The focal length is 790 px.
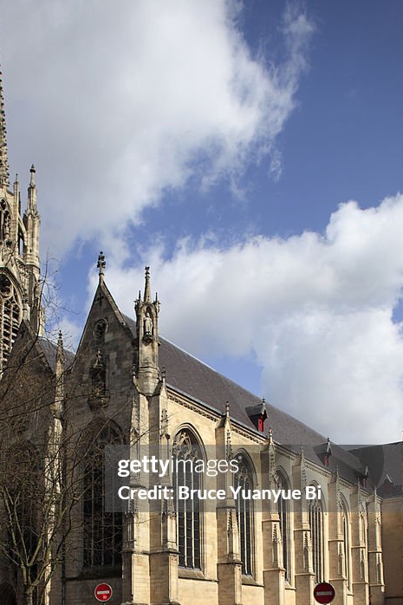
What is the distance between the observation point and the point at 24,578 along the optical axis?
1039 inches

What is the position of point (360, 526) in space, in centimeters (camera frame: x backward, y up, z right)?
(-5773, -1630, 1152)

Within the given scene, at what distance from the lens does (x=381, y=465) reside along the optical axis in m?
69.9

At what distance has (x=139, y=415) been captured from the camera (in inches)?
1315

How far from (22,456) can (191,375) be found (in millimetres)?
15623

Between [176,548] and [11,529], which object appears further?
[176,548]

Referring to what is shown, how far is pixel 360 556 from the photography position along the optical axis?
57.2m

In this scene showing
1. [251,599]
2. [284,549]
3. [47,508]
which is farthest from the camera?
[284,549]

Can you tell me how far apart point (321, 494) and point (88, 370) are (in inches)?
929

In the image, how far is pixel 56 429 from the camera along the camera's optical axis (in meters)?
33.9

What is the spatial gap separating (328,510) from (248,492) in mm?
13889

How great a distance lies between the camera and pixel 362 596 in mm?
55903

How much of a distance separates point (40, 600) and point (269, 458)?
17.6 meters

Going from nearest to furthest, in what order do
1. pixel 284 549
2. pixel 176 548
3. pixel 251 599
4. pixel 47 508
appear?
pixel 47 508, pixel 176 548, pixel 251 599, pixel 284 549

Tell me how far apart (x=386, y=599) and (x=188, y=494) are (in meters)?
32.2

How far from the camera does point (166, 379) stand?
38605 millimetres

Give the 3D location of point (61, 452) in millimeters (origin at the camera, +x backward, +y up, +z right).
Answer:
(-28733, -5516, -5115)

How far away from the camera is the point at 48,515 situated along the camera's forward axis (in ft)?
87.9

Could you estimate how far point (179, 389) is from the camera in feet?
123

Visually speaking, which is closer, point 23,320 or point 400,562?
point 23,320

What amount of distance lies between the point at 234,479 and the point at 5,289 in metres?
18.7

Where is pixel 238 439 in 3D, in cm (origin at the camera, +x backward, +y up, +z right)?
(-4203, -725, 197)

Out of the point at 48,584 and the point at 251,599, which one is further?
the point at 251,599
